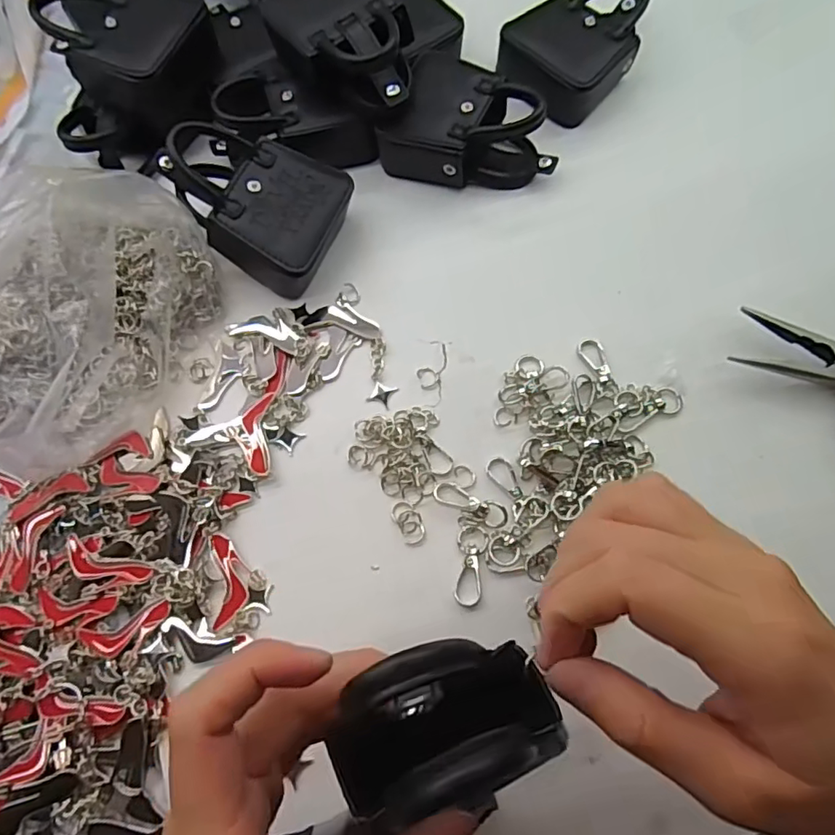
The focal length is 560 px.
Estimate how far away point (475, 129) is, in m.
0.337
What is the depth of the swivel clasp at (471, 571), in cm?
28.3
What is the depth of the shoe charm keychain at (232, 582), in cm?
28.7
